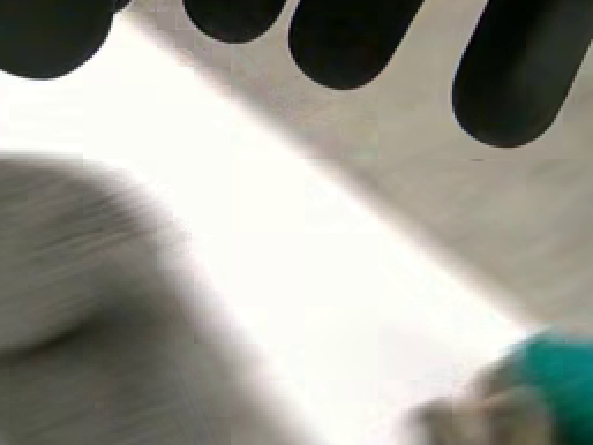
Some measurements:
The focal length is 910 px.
Query: closest to cam between the spot at (467, 240) and the spot at (206, 169)?
Result: spot at (206, 169)
Query: Is the spot at (125, 95) less than 30 cm out from the lens? (Y/N)
Result: N
Query: How far does the spot at (451, 298) lie from the point of view of this shot, in centimetres? Leave out the unit.
Result: 66.4
Query: What is the distance between the camera and the spot at (134, 12), in centimetres? Leave out the unit.
Result: 72.3
Query: What's the camera depth reading for the spot at (575, 139), in centimetres? Leave out the unit.
Result: 69.7
Query: Could you estimate how far the spot at (245, 171) is from the camera, in centimetres? Leave out the unit.
Result: 59.3
